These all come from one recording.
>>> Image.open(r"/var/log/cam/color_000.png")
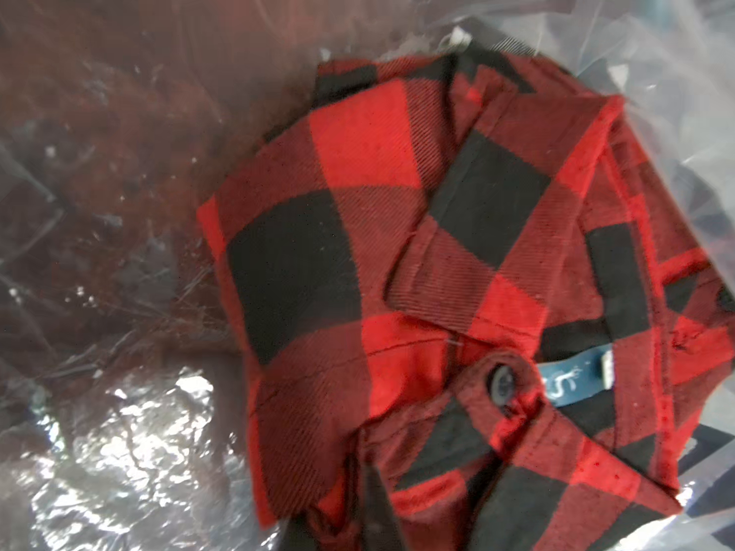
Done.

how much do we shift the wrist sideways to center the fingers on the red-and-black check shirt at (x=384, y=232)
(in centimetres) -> right 1.2
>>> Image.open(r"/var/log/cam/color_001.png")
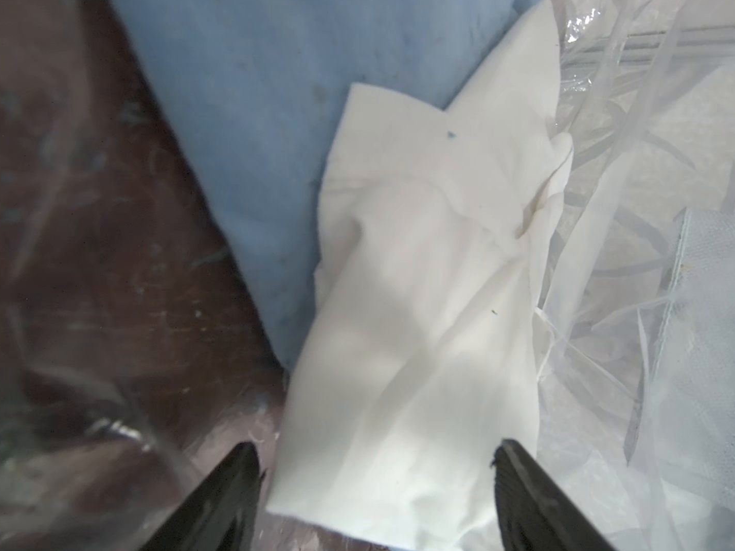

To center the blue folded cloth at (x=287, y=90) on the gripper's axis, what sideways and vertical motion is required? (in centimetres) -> left 2.1 / up 8.5
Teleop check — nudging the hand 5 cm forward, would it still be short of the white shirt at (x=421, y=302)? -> No.
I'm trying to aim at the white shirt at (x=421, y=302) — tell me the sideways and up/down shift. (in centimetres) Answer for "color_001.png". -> right 1.3 / up 3.2
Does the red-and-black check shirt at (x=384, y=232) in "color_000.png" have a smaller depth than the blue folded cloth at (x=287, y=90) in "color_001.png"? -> No.
